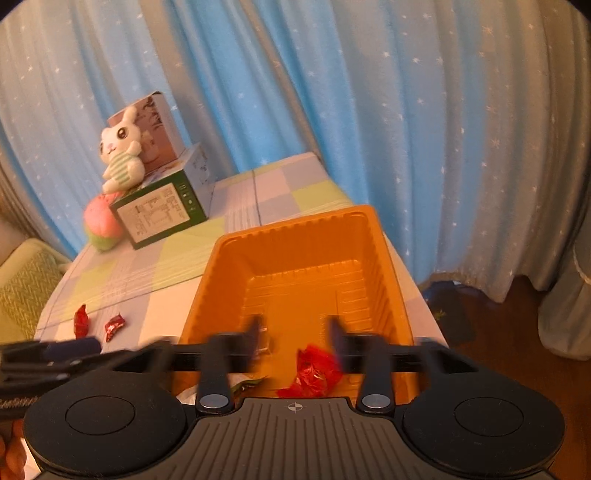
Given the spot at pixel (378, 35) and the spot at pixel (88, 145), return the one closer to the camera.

the spot at pixel (378, 35)

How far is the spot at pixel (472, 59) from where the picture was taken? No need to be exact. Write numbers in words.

fifty centimetres

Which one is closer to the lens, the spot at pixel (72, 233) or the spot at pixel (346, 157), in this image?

the spot at pixel (346, 157)

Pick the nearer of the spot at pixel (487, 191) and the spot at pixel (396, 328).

the spot at pixel (396, 328)

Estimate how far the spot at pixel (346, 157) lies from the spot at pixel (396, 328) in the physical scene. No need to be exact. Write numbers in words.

seventy-one centimetres

